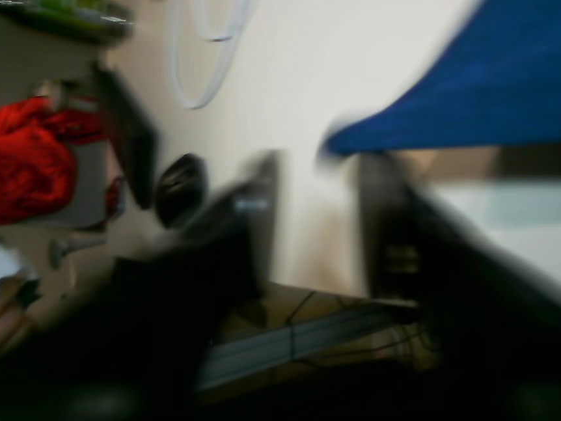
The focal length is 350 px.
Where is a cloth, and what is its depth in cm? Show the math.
Location: (19, 168)
Endpoints: (22, 218), (36, 97)
Size in pixels = sqrt((36 - 22)^2 + (218 - 97)^2) = 122 px
Actual size ≈ 44.5 cm
Distance = focal length * actual size / size in pixels = 350 * 44.5 / 122 = 127.7 cm
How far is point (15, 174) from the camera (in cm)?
121.6
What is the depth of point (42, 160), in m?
1.27
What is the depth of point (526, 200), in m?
0.14
